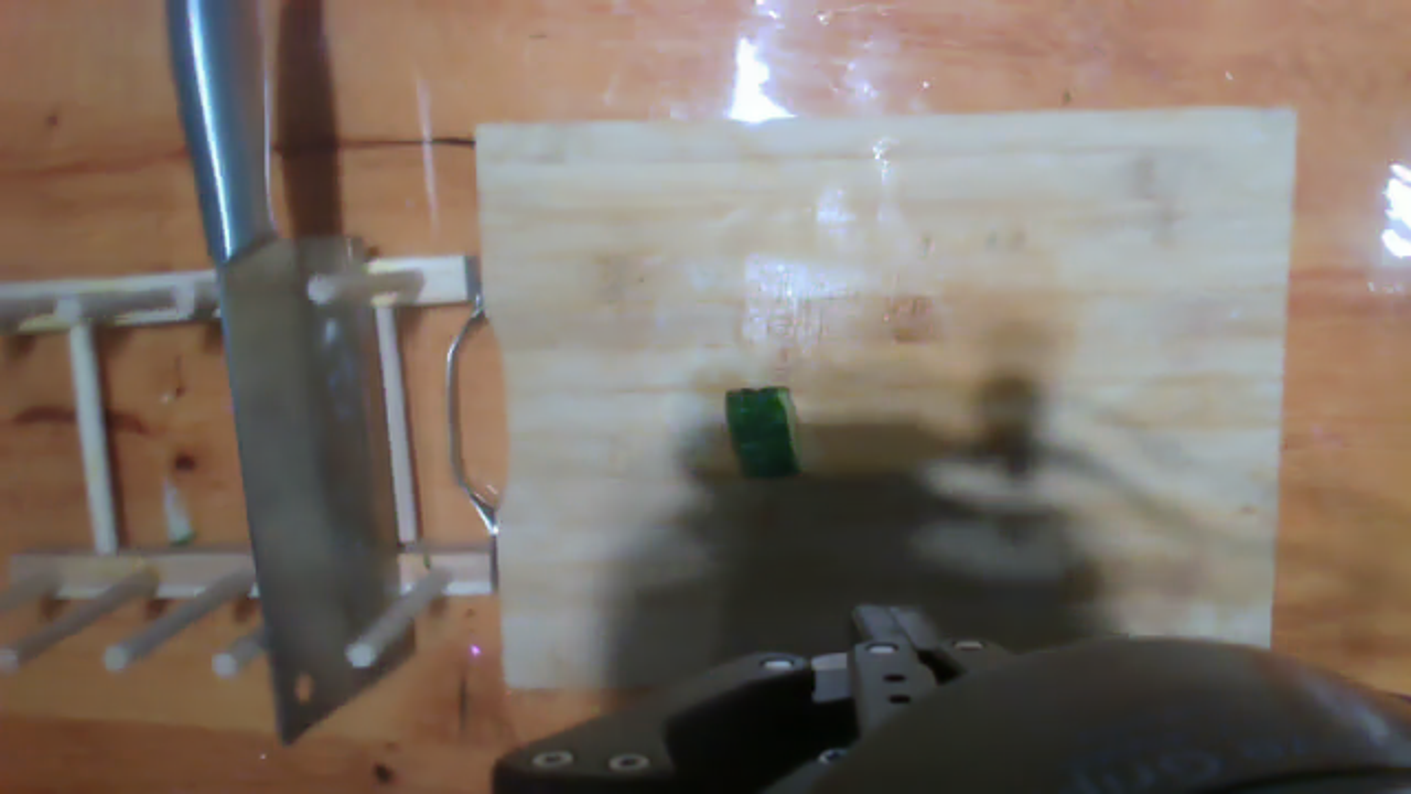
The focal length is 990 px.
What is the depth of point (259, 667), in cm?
46.0
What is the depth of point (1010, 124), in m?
0.400
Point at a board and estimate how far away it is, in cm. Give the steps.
Location: (997, 279)
Opposite edges: (509, 406), (1283, 388)
Size in pixels = sqrt((1283 - 509)**2 + (406 - 388)**2) = 774 px
Actual size ~ 32.3 cm
Depth = focal length * actual size / size in pixels = 990 * 32.3 / 774 = 41.3 cm
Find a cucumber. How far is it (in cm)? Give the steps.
Location: (757, 406)
Opposite edges: (758, 390), (766, 477)
Size in pixels = sqrt((766 - 758)**2 + (477 - 390)**2) = 87 px
Actual size ~ 3.5 cm
Depth = focal length * actual size / size in pixels = 990 * 3.5 / 87 = 39.8 cm
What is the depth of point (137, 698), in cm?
46.2
